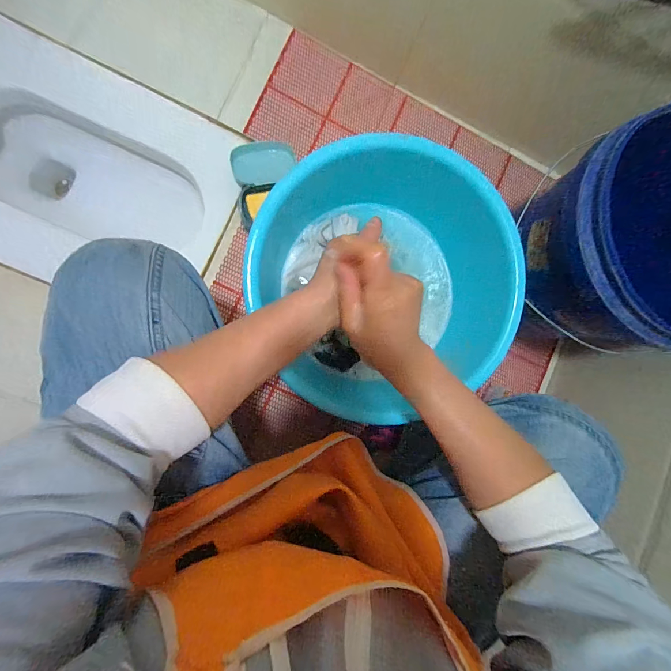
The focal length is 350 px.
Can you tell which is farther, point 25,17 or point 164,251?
point 25,17

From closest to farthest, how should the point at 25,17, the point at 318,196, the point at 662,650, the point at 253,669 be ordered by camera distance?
the point at 253,669
the point at 662,650
the point at 318,196
the point at 25,17

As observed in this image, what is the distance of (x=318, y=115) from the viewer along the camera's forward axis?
0.741m

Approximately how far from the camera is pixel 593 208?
0.424m

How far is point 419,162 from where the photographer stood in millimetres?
429

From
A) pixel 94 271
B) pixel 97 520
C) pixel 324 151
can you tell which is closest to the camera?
pixel 97 520

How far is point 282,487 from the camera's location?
13.66 inches

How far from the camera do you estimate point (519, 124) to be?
75.1 centimetres

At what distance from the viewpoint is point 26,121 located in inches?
28.83

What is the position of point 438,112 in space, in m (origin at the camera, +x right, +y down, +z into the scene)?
(0.228, -0.493, 0.765)

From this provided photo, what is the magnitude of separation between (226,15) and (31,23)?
0.363m

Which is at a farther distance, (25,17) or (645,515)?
(25,17)

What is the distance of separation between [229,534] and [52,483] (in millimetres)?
157

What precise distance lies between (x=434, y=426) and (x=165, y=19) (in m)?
0.936

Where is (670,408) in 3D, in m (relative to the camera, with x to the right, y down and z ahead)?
(0.538, 0.117, 0.557)

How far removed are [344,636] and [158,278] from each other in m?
0.282

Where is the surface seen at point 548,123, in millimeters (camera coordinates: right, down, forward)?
(445, -442, 724)

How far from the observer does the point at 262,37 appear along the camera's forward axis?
0.731 m

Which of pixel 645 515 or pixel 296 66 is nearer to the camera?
pixel 645 515

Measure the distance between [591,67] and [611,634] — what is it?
0.834 metres

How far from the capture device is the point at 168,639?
15.3 centimetres

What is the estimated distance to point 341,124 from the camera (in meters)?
0.748

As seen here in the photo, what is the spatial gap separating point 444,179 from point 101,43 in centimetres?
76.9
